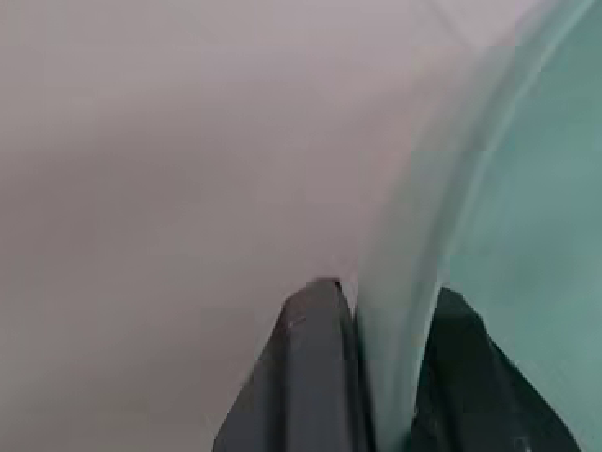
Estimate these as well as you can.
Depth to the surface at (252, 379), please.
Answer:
0.069 m
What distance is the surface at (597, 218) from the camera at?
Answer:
0.123 m
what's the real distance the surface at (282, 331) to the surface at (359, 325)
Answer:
0.009 m
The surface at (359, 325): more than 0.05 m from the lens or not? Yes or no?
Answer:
yes
